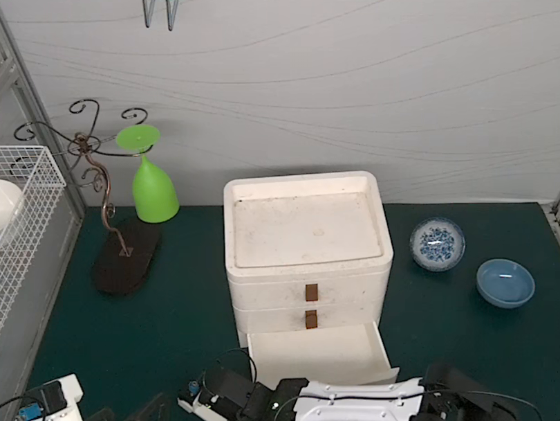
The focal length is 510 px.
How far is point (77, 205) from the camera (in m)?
1.218
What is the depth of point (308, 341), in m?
0.990
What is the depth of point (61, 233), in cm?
120.2
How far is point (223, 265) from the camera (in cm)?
80.8
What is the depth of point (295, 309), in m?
0.878
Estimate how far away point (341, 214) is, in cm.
90.4
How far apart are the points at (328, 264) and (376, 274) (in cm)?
8.6
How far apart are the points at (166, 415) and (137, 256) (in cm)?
59.0
